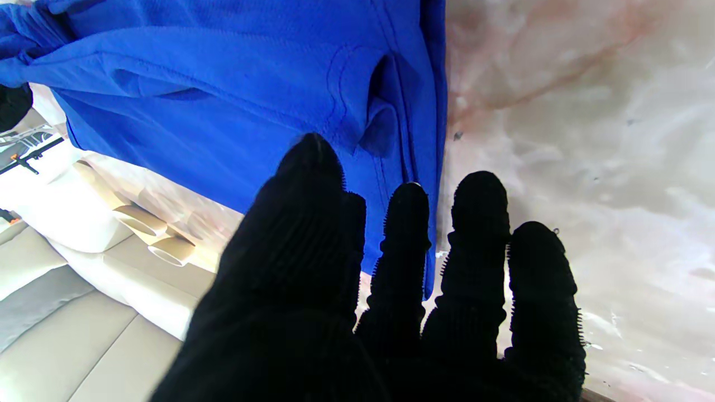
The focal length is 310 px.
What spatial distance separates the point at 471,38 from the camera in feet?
0.37

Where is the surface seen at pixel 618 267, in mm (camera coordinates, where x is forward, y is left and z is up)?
(146, -124, -30)

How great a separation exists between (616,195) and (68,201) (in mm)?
1128

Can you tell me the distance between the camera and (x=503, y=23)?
0.10 m

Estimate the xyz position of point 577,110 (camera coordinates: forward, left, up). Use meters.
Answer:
(0.111, -0.079, 0.035)

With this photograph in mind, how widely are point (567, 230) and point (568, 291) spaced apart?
0.06 metres

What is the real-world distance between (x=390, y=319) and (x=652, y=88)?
0.12m

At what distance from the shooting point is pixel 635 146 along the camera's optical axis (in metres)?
0.11

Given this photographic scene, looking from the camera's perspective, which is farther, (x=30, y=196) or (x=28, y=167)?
(x=28, y=167)

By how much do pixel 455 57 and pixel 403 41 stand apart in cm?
2.2

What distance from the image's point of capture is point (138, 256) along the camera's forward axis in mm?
703

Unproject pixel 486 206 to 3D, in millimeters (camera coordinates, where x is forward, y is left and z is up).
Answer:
(108, -44, 0)

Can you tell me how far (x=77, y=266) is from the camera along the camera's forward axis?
68.8 centimetres

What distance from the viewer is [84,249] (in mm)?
713

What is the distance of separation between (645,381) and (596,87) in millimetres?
203

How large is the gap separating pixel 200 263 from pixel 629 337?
0.75m

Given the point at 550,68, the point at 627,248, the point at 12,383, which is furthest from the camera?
the point at 12,383

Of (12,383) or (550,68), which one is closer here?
(550,68)

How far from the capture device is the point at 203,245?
67.7cm

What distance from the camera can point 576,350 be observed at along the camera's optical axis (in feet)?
0.32

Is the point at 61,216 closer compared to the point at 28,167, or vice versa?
the point at 61,216

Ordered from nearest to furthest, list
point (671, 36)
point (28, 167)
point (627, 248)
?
1. point (671, 36)
2. point (627, 248)
3. point (28, 167)

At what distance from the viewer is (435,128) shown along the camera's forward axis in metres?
0.14
